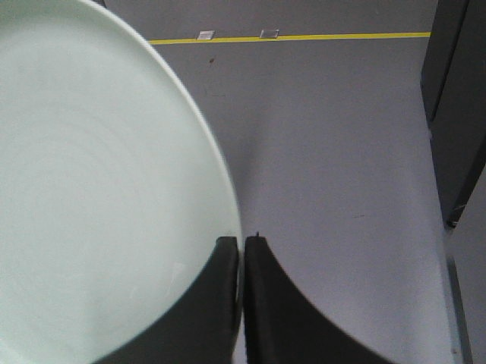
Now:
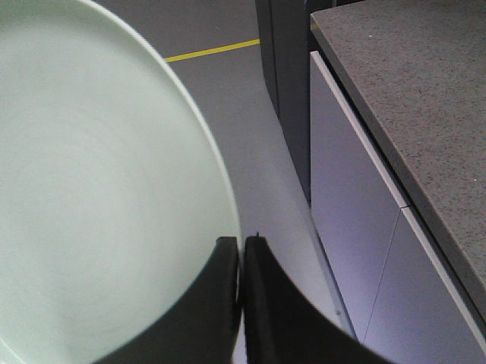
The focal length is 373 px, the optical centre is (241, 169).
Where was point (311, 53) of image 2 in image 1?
out of view
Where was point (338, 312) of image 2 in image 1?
[454, 351]
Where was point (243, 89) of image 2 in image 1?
[393, 83]
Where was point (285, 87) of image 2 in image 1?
[457, 91]
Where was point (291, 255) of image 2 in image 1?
[412, 273]
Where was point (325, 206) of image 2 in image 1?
[481, 236]
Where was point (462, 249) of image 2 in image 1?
out of view
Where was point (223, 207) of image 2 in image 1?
moved
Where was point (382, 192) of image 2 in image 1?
out of view
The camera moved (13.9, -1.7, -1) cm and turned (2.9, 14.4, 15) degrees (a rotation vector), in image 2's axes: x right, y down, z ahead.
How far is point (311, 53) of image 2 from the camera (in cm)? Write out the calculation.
Same point in image 1: out of view, so can't triangulate
Estimated depth: about 86.2 cm
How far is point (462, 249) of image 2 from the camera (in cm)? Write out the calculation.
Same point in image 1: out of view, so can't triangulate
Estimated depth: about 42.4 cm
